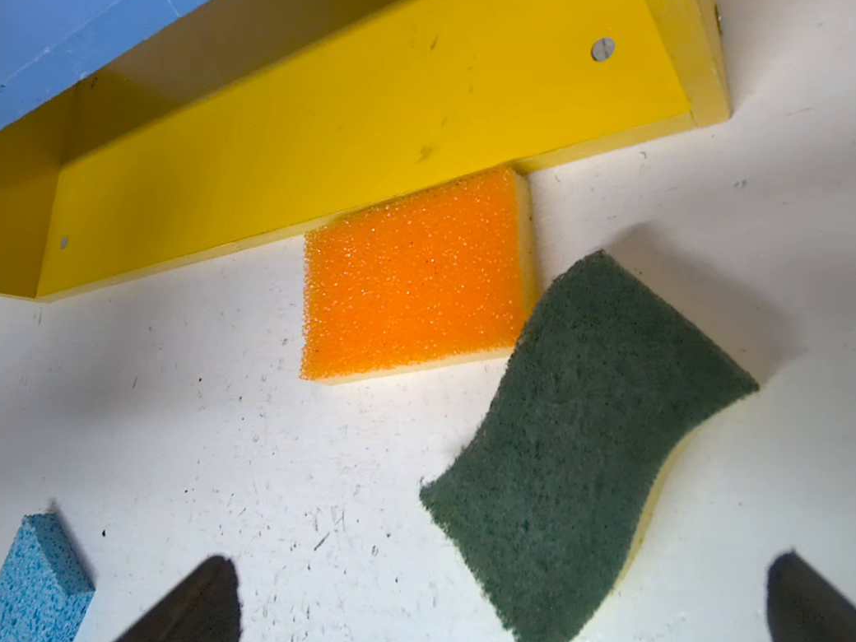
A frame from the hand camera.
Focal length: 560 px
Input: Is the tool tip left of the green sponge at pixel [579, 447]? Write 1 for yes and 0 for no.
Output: 1
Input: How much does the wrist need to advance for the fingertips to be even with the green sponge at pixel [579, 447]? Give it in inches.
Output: 3 inches
